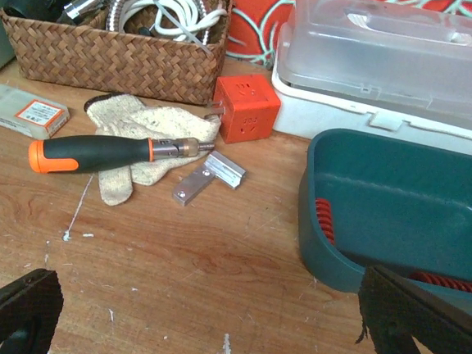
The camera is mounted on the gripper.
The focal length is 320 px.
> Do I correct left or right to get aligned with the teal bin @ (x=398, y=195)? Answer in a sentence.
To bring the tool in line with the teal bin @ (x=398, y=195), nudge it right.
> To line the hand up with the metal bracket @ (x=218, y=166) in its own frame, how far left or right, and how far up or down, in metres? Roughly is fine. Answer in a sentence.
The alignment correction needed for the metal bracket @ (x=218, y=166) in gripper coordinates is 0.01 metres to the right and 0.08 metres down.
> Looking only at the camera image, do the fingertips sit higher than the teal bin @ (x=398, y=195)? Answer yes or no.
No.
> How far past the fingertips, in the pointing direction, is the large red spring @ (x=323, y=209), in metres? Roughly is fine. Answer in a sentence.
The forward distance from the fingertips along the gripper's axis to the large red spring @ (x=323, y=209) is 0.19 metres.
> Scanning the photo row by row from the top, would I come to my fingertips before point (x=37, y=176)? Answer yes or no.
No.
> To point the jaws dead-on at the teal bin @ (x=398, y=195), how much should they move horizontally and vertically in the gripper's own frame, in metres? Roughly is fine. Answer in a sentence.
The sideways and vertical offset from the gripper's axis to the teal bin @ (x=398, y=195) is 0.22 metres to the right and 0.12 metres down.
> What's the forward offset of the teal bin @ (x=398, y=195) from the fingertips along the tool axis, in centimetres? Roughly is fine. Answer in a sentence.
Ignoring sideways offset, the teal bin @ (x=398, y=195) is ahead of the fingertips along the gripper's pointing direction by 25 centimetres.
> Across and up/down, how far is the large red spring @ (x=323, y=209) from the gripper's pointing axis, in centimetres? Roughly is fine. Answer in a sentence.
Aligning the claw with the large red spring @ (x=323, y=209) in the gripper's own frame takes 11 centimetres to the right and 10 centimetres down.
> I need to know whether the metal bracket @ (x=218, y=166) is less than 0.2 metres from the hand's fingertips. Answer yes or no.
no
